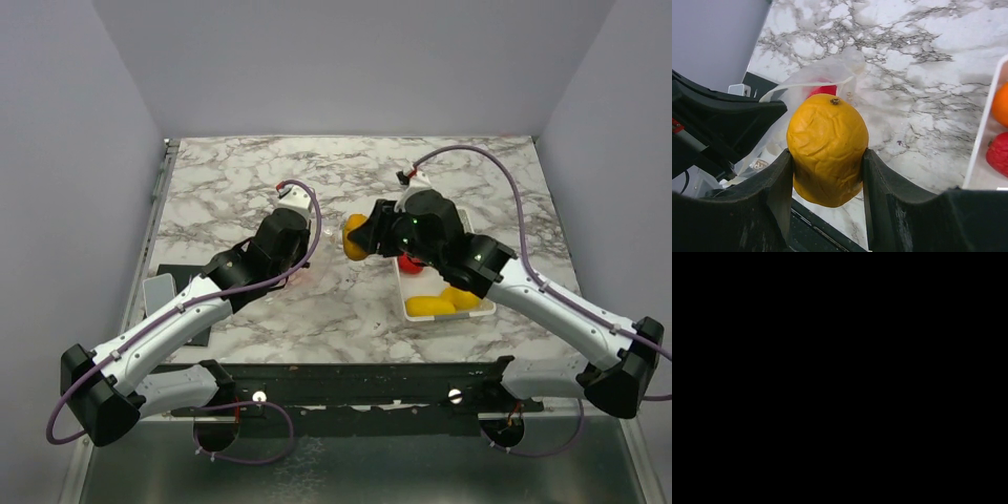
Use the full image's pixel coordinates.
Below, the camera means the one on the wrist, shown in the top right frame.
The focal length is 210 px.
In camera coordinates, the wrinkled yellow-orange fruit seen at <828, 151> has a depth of 11.8 centimetres.
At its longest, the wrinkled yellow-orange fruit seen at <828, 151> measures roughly 7.3 centimetres.
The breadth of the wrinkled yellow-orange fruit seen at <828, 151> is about 4.8 centimetres.
